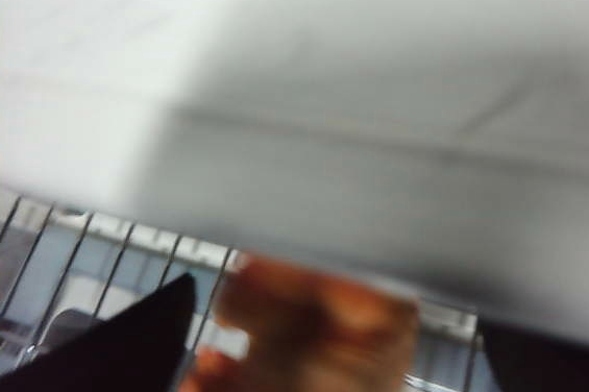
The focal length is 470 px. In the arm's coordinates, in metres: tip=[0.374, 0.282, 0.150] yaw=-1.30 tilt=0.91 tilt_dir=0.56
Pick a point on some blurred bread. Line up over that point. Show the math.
Blurred bread: at (304, 343)
Going straight down, the gripper lands at: (337, 287)
Error right in the picture ≈ -0.001 m
Error up in the picture ≈ -0.016 m
Picture right, in the arm's axes = (cos(yaw), sin(yaw)) = (cos(-1.30), sin(-1.30)) = (0.267, -0.964)
Picture up, in the arm's axes = (-sin(yaw), cos(yaw)) = (0.964, 0.267)
Move = error right × picture right + error up × picture up = -0.001 × (0.267, -0.964) + (-0.016) × (0.964, 0.267) = (-0.016, -0.003) m
New position = tip + move = (0.374, 0.282) + (-0.016, -0.003) = (0.358, 0.279) m
Length of the move = √((-0.016)² + (-0.003)²) = 0.016 m
Lined up before the move (within 0.02 m)? 0.016 < 0.02, so yes
